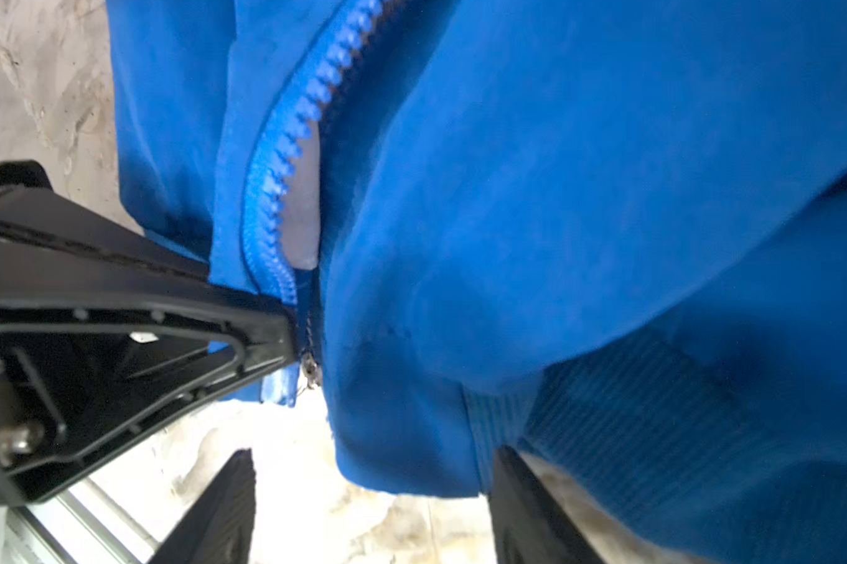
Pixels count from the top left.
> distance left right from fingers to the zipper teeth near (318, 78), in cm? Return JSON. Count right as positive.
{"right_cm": -0.9}
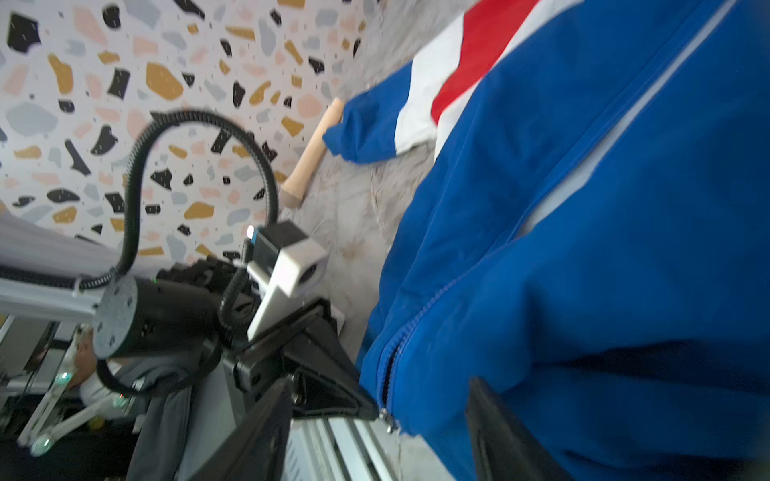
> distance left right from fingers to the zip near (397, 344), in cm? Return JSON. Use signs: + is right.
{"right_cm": 1.3}
